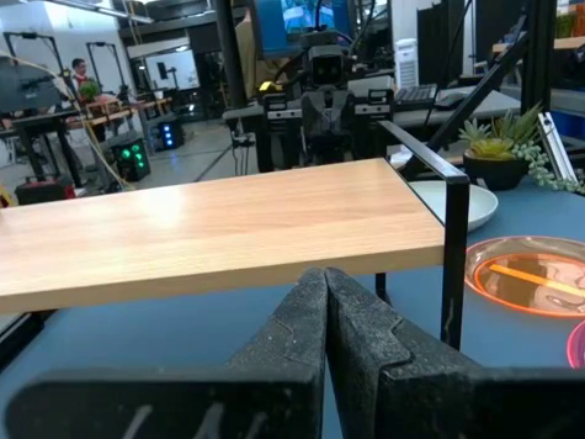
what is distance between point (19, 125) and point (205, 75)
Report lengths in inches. approx 73.9 inches
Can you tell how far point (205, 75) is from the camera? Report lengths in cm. 436.4 centimeters or so.
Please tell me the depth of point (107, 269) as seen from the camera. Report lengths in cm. It's roughly 22.0 centimeters from the lens.
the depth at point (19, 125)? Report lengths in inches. Roughly 129.6 inches.
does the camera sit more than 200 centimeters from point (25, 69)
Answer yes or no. Yes.
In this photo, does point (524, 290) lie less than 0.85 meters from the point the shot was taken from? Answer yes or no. Yes.
